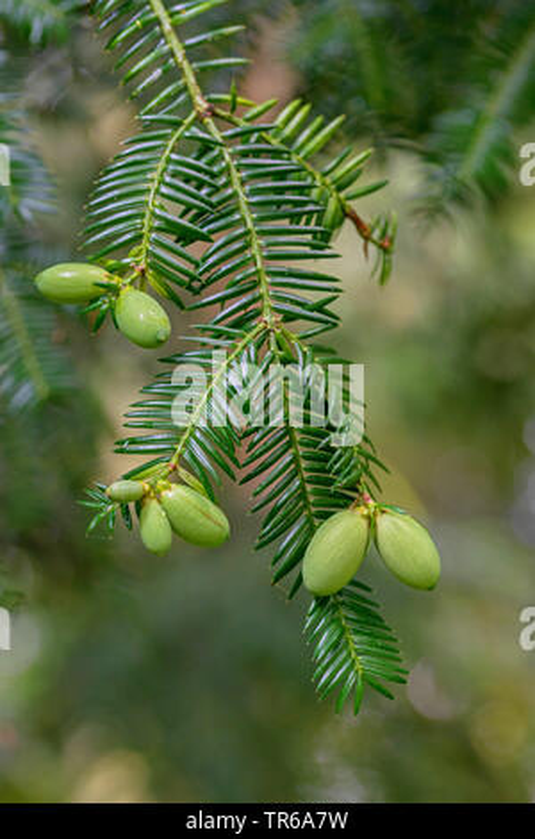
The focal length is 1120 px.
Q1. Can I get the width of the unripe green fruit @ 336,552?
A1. 1.5cm.

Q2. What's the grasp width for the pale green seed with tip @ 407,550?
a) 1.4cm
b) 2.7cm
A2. a) 1.4cm

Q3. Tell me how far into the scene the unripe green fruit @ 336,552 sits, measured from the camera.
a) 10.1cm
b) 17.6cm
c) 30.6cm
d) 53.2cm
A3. c) 30.6cm

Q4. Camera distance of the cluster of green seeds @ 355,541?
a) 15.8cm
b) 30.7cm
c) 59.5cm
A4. b) 30.7cm

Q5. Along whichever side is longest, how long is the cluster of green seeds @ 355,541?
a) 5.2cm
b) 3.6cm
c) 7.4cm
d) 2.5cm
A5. b) 3.6cm

